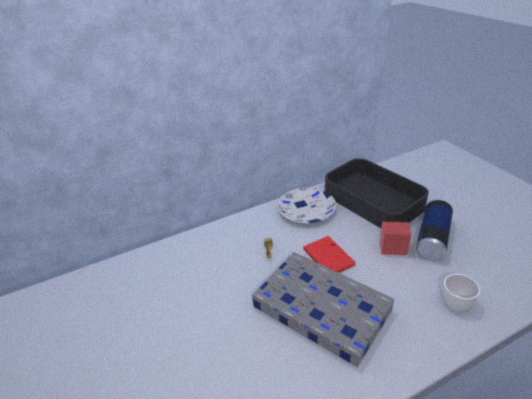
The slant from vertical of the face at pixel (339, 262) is 90°.
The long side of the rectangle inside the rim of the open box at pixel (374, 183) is 197 mm.
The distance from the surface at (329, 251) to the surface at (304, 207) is 154 mm.
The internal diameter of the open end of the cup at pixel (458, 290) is 50 mm.
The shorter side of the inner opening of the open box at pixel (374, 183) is 124 mm.
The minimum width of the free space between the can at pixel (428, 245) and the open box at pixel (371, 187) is 9 mm.
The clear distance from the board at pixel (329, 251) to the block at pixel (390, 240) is 60 mm.
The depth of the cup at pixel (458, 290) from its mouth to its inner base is 40 mm.
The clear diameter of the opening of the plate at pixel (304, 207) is 123 mm.
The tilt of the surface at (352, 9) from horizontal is 90°.
